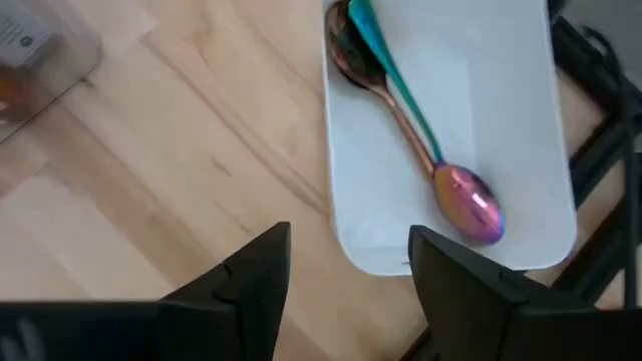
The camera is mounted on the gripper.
**What translation, sideways and vertical only, points the jaws at the blue spoon at (393, 78)?**
4.6 cm right, 4.2 cm up

**Is the coppery spoon at (461, 196) to the gripper's left or to its right?**
right

**Advance the TCP 8.6 cm along its approach direction: would it remain short of the blue spoon at (393, 78)?**
yes

**Along the gripper's forward direction, how far do the fingertips have left to the coppery spoon at (461, 196)?**
~12.0 cm

